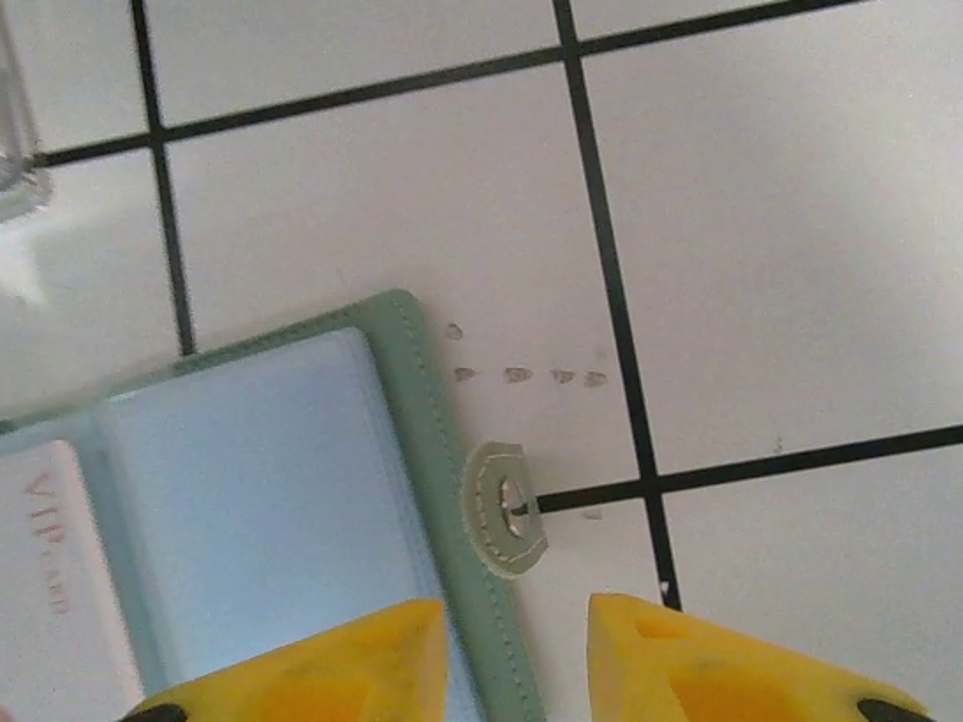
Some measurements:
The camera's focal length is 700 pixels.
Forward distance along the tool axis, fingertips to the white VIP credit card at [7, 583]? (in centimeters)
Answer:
about 4.7 cm
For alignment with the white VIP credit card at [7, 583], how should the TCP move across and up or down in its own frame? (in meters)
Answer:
left 0.111 m, then down 0.036 m
